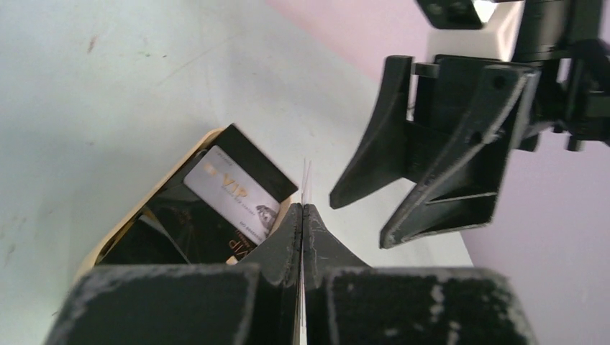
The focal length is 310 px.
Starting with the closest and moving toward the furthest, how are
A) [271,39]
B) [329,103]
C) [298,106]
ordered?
[298,106] < [271,39] < [329,103]

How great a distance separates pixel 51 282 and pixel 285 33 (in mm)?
500

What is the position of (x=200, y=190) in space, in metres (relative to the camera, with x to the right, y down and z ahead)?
(-0.084, 0.013, 0.245)

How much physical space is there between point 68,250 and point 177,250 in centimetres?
6.4

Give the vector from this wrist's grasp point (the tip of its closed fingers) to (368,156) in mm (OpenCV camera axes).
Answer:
(47, -31, 78)

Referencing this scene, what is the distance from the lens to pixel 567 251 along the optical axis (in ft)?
2.162

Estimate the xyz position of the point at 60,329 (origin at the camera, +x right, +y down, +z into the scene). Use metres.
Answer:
(-0.024, 0.015, 0.030)

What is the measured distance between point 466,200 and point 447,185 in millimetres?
24

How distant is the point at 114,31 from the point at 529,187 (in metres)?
0.845

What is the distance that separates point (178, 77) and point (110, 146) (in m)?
0.116

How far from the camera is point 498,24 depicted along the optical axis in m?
0.184

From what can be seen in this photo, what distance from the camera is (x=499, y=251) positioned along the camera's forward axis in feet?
2.442

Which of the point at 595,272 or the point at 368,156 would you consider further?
the point at 595,272

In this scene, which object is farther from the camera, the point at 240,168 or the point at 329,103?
the point at 329,103

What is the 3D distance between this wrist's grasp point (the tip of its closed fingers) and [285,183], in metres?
0.144

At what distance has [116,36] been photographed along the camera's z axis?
0.291 metres

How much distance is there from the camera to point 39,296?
0.175 metres

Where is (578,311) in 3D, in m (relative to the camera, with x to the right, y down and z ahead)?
(0.562, 0.285, 0.634)

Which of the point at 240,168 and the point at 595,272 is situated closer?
the point at 240,168

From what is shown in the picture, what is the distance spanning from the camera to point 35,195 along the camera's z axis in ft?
0.637

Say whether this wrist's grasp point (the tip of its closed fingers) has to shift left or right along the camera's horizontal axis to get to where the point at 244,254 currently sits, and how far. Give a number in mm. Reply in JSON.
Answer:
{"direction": "left", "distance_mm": 49}

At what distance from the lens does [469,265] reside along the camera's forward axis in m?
0.701

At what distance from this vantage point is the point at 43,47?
23.8 cm

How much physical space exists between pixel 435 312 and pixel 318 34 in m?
0.668

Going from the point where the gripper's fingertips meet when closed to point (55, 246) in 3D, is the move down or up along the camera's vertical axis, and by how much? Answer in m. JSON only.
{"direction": "down", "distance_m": 0.028}

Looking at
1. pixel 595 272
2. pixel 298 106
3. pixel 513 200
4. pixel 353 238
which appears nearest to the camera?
pixel 353 238

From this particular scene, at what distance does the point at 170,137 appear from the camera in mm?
285
